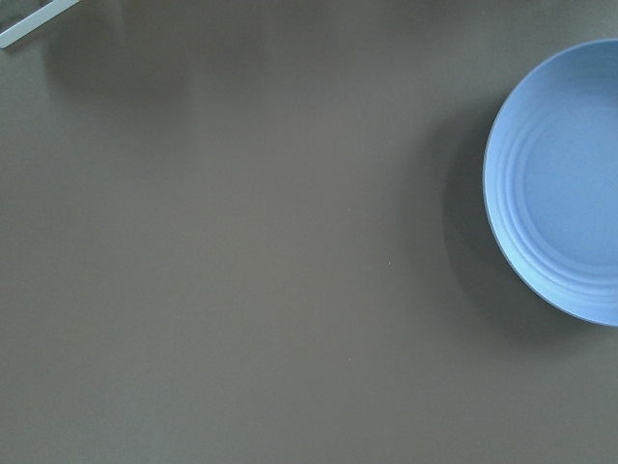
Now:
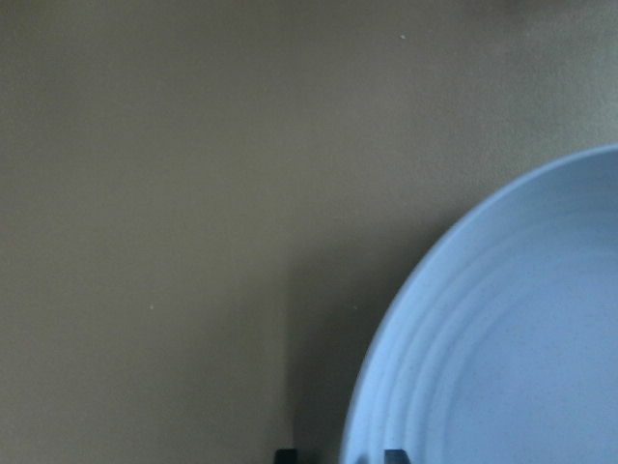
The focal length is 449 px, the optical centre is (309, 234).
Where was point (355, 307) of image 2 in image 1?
[476, 134]
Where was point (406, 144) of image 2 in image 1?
[490, 60]
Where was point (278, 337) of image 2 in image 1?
[444, 149]
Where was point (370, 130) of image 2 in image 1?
[473, 56]
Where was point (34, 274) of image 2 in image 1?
[344, 132]
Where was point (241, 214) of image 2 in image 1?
[422, 99]
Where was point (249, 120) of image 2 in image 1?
[421, 59]
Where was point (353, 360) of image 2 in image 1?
[478, 156]
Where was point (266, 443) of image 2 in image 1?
[444, 193]
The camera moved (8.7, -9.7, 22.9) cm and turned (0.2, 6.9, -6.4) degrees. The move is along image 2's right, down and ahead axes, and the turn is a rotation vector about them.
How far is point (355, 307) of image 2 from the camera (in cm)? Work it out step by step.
In image 1: (476, 134)
Lens distortion: small
Without the rotation = (476, 134) rotated by (-0.2, -6.9, 6.4) degrees = (426, 155)
Shift in y = 155 - 307 = -152 px
Pixels from centre = 155 - 234 = -79 px
Depth = (focal length * move down - pixels from centre * move ahead) / shift = (449 * (-9.7) - (-79) * 22.9) / (-152) = (-4355.3 - (-1809.1)) / (-152) = -2546.2 / (-152) = 16.8 cm
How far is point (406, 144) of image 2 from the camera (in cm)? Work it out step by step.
In image 1: (490, 60)
Lens distortion: small
Without the rotation = (490, 60) rotated by (-0.2, -6.9, 6.4) degrees = (447, 86)
Shift in y = 86 - 144 = -58 px
Pixels from centre = 86 - 234 = -148 px
Depth = (focal length * move down - pixels from centre * move ahead) / shift = (449 * (-9.7) - (-148) * 22.9) / (-58) = (-4355.3 - (-3389.2)) / (-58) = -966.1 / (-58) = 16.7 cm
